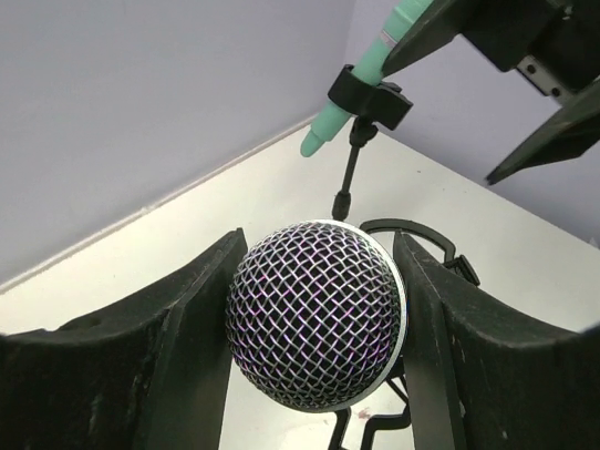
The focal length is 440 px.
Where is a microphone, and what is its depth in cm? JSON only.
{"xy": [316, 310], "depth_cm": 9.9}
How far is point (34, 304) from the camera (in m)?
0.58
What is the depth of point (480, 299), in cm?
8.9
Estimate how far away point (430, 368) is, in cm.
9.0
